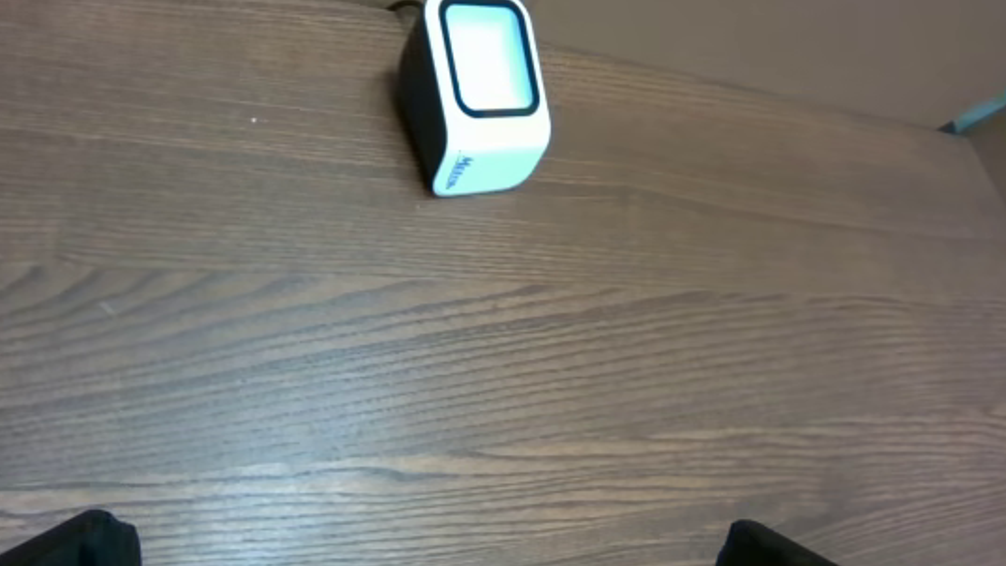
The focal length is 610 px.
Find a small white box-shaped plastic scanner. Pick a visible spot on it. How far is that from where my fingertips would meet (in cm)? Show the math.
Where the fingertips would meet: pixel (415, 546), depth ≈ 9.5 cm
Small white box-shaped plastic scanner: pixel (471, 85), depth ≈ 41.2 cm
Ahead = object depth - fingertip depth = 41.2 - 9.5 = 31.7 cm
Right of the fingertips ≈ 3.5 cm
Down from the fingertips ≈ -20.0 cm
Distance = √(ahead² + right² + down²) = √(31.7² + 3.5² + (-20.0)²) = 37.6 cm
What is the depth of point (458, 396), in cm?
40.1
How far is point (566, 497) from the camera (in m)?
0.40
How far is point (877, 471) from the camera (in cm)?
52.3
